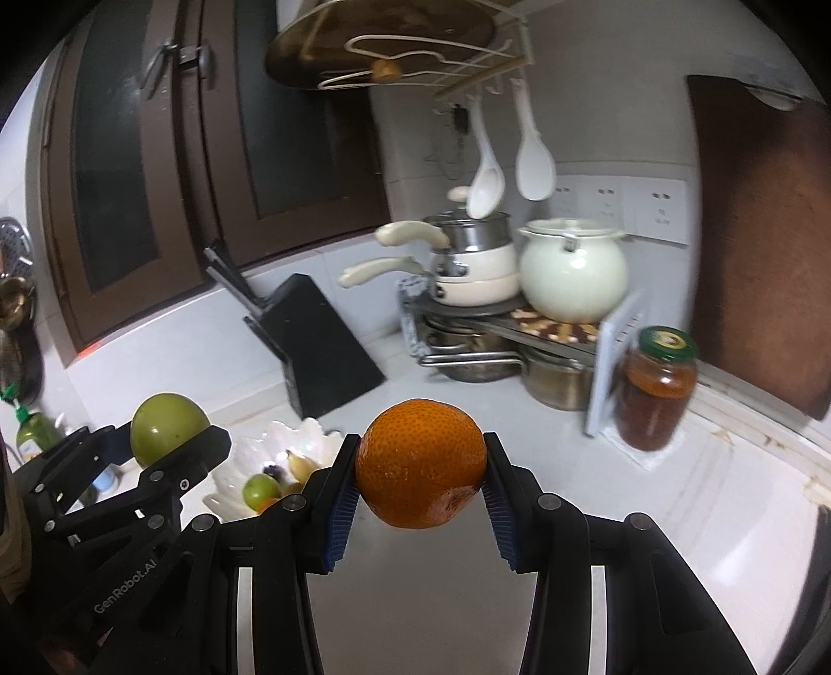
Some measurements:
Prompt: Please provide the camera-relative position of the jar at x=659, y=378 as an (x, y, z) triple in m, using the convention x right, y down, z forward.
Response: (0.267, 0.024, 0.284)

